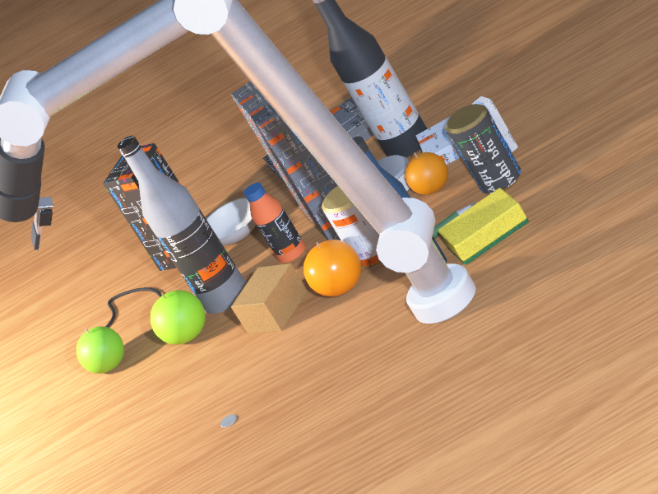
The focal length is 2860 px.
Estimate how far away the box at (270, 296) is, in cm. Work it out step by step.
Actual span ≈ 11.6 cm
Edges: (246, 332), (291, 266)
Apparent span = √((291 - 246)² + (332 - 266)²) = 80 px
Distance = focal length × actual span / apparent span = 2860 × 11.6 / 80 = 414.7 cm
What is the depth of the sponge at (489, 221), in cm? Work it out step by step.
Actual span ≈ 11.6 cm
Edges: (449, 249), (517, 202)
Apparent span = √((517 - 449)² + (249 - 202)²) = 83 px
Distance = focal length × actual span / apparent span = 2860 × 11.6 / 83 = 399.7 cm
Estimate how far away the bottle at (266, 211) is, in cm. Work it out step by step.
Actual span ≈ 13.1 cm
Edges: (250, 185), (295, 257)
Apparent span = √((295 - 250)² + (257 - 185)²) = 85 px
Distance = focal length × actual span / apparent span = 2860 × 13.1 / 85 = 440.8 cm
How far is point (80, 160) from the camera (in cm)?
495.0
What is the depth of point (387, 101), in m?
4.33
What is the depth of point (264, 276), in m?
4.17
